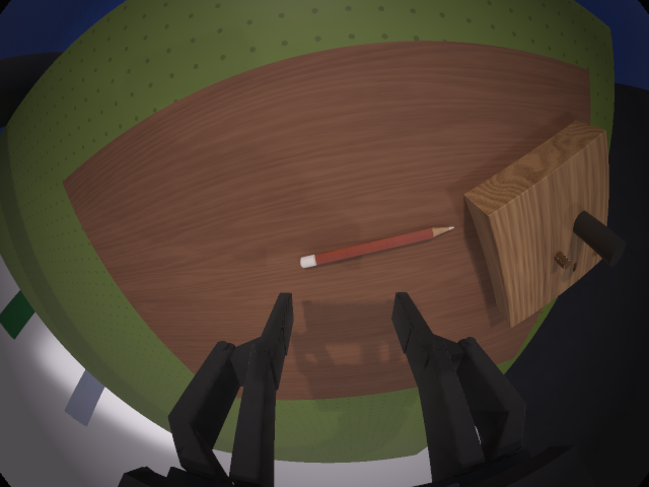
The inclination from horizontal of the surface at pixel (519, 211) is 0°.
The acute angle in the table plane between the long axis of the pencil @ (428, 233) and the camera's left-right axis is 16°.
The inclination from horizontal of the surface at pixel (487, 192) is 90°.
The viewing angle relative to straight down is 32°.
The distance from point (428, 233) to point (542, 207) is 75 millimeters.
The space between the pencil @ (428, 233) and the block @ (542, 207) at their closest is 15 millimeters.
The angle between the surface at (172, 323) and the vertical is 90°.
